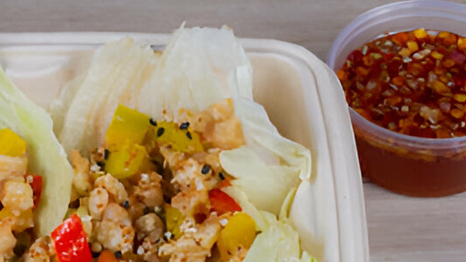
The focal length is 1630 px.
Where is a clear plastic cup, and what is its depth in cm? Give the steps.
Pixel: (434, 153)
Endpoints: (429, 195), (436, 2)
Size in the image = √((436 - 429)² + (195 - 2)²) = 193 px
True size ≈ 7.4 cm
Depth = focal length × true size / size in the image = 1630 × 7.4 / 193 = 62.5 cm
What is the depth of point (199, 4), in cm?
70.4
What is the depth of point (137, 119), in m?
0.548
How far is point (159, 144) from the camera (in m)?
0.548
